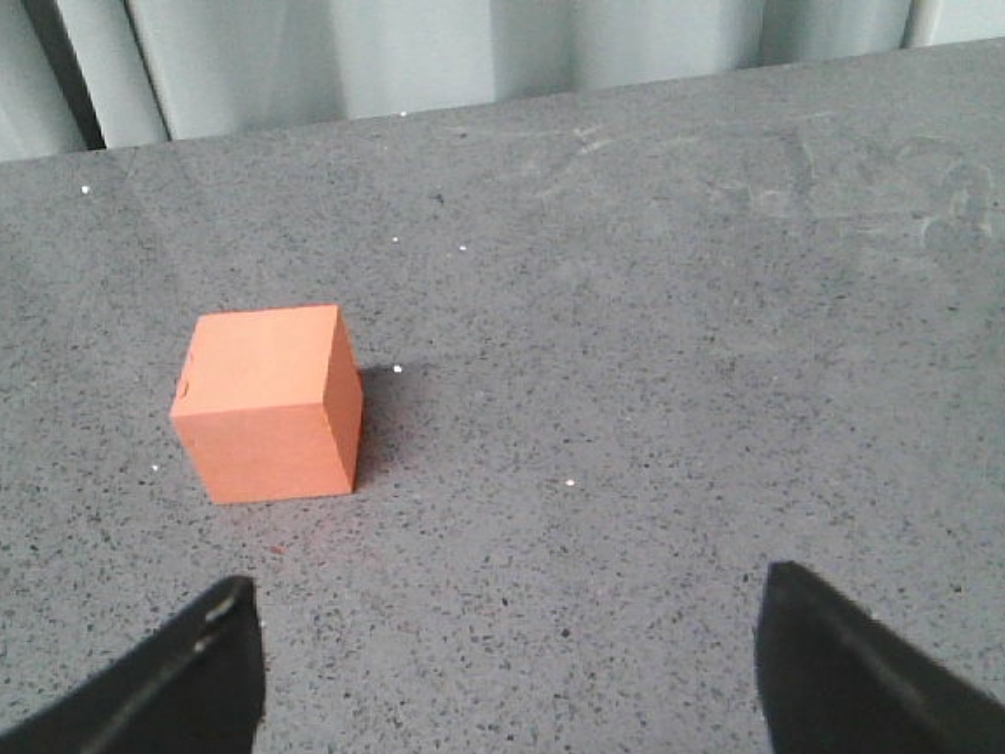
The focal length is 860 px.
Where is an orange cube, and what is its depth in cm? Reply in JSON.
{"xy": [266, 409], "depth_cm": 33.5}
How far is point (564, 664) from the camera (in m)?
0.315
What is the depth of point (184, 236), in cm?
52.3
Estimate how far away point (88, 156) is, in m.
0.596
